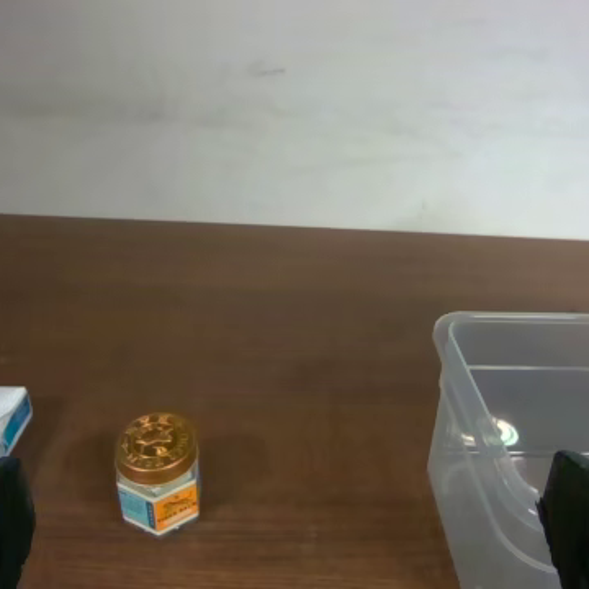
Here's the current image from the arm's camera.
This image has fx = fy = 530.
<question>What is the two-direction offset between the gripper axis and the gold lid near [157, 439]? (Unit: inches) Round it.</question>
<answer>The in-plane displacement from the gripper axis to the gold lid near [157, 439] amounts to 3 inches left and 4 inches down.</answer>
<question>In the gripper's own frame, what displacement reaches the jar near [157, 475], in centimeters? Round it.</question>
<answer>The hand-frame displacement from the fingertips to the jar near [157, 475] is 6 centimeters left, 11 centimeters down and 12 centimeters forward.</answer>
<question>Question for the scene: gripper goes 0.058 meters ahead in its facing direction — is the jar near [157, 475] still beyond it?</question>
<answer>yep</answer>
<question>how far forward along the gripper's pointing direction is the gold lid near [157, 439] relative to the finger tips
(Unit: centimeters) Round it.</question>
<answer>The forward offset of the gold lid near [157, 439] from the gripper's fingertips along the gripper's pointing direction is 13 centimeters.</answer>
